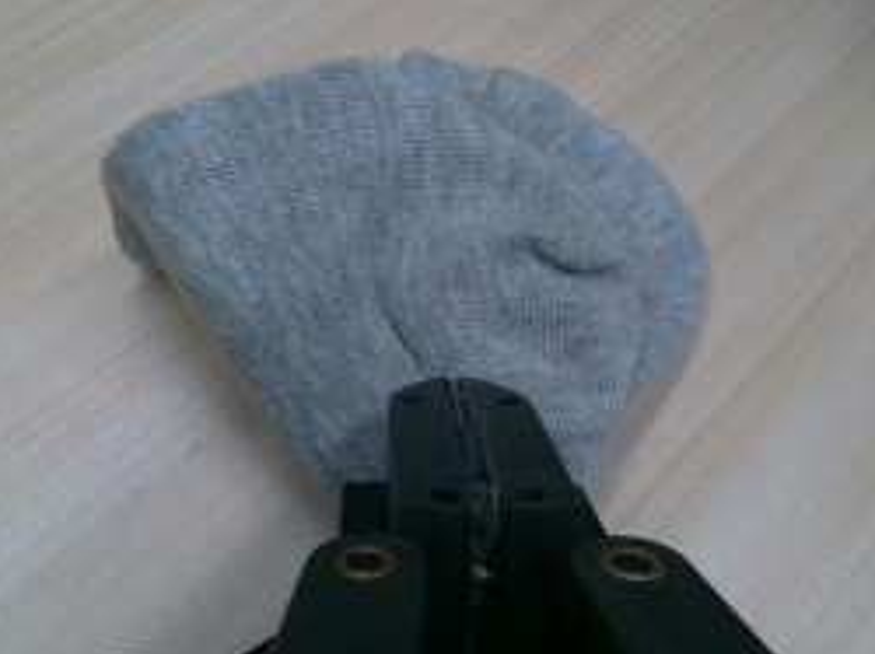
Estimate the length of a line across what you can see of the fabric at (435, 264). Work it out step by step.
Real span ~ 6.7 cm
Opposite edges: (284, 78), (598, 464)
Apparent span = sqrt((598 - 284)**2 + (464 - 78)**2) = 498 px
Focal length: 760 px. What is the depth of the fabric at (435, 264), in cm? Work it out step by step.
Distance = focal length * real span / apparent span = 760 * 6.7 / 498 = 10.2 cm
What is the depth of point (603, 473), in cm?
11.2
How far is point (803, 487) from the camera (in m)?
0.121
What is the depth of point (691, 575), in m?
0.067
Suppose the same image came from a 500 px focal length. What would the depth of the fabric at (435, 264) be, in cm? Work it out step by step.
Distance = focal length * real span / apparent span = 500 * 6.7 / 498 = 6.7 cm
